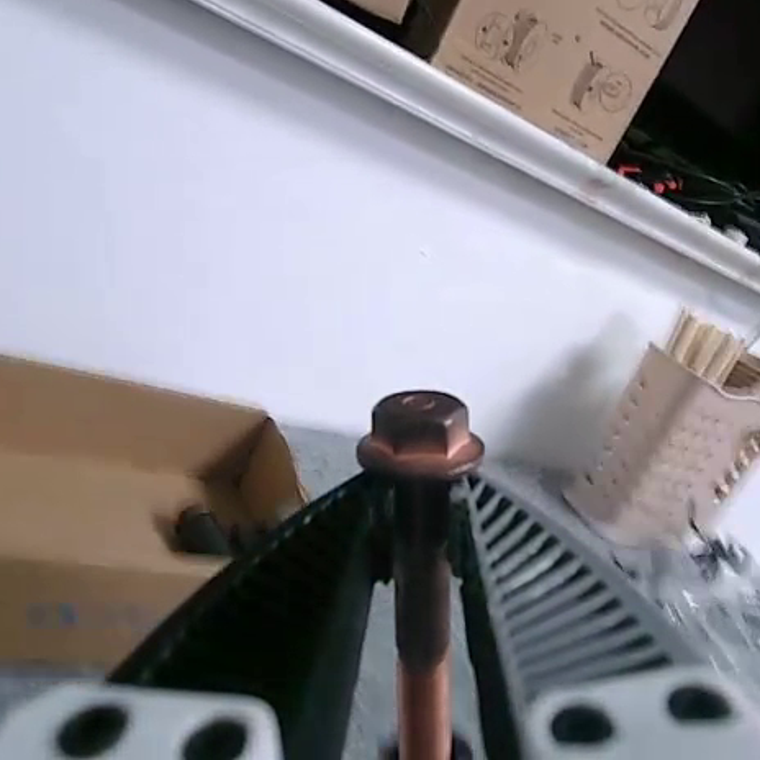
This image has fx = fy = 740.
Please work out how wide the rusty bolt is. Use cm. 1.7 centimetres
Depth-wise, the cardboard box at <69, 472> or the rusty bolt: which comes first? the rusty bolt
